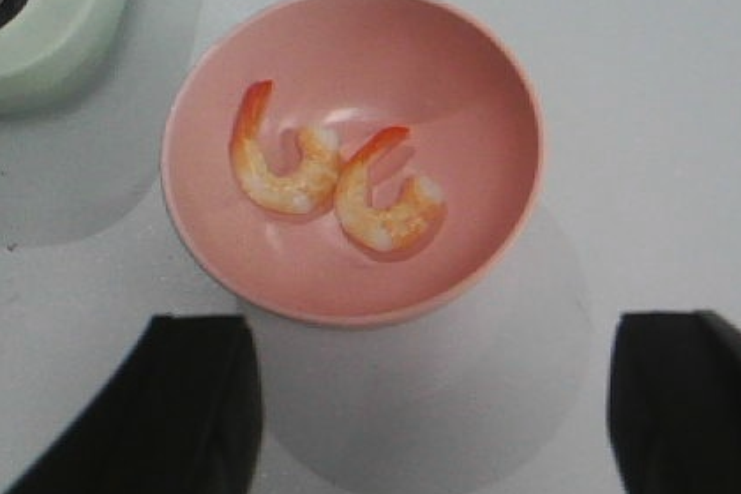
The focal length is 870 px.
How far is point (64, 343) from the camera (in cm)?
33.4
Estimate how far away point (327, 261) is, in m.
0.337
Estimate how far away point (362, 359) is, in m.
0.329
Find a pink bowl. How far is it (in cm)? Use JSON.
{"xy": [359, 59], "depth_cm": 35.1}
